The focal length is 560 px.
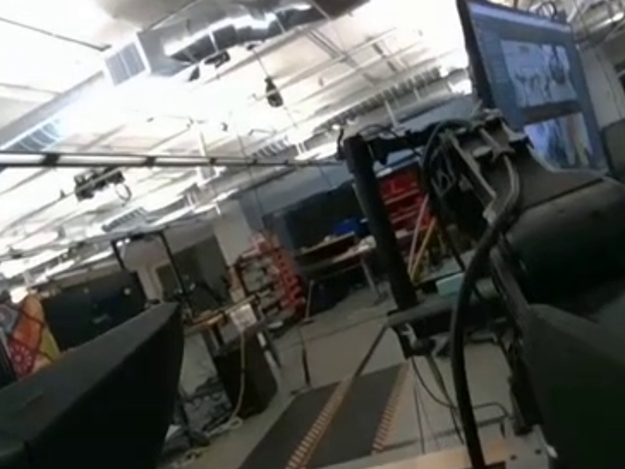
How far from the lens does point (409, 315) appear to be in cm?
117.8

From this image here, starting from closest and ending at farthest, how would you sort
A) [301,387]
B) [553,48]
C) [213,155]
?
[553,48]
[301,387]
[213,155]

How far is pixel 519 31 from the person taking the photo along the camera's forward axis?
3.598ft

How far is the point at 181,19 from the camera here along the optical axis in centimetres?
373.8

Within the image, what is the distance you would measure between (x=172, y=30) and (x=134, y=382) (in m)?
4.023

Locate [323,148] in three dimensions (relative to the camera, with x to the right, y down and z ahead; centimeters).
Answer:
(11.1, -85.6, 554.7)

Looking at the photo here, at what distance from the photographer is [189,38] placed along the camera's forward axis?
3.740m

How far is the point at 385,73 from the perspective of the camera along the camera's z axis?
5438 millimetres

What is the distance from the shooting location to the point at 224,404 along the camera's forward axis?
440.6cm

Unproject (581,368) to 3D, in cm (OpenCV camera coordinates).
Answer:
(4.2, 2.1, 8.8)

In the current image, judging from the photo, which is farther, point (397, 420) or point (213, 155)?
point (213, 155)

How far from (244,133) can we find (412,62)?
1.777 m

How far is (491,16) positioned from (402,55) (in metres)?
4.642

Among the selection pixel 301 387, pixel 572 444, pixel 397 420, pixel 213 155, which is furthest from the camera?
pixel 213 155

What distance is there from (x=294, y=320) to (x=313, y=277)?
1.523ft

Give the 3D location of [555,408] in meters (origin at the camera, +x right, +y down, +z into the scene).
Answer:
(0.042, 0.030, 0.096)

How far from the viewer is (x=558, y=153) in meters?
1.095

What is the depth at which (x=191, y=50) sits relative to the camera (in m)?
3.810

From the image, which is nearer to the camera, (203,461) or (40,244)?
(203,461)

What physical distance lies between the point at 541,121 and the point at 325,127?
14.793 feet

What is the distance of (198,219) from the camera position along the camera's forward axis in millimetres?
5414

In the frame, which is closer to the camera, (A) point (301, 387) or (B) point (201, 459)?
(B) point (201, 459)

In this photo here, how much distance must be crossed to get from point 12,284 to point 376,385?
11.153 ft
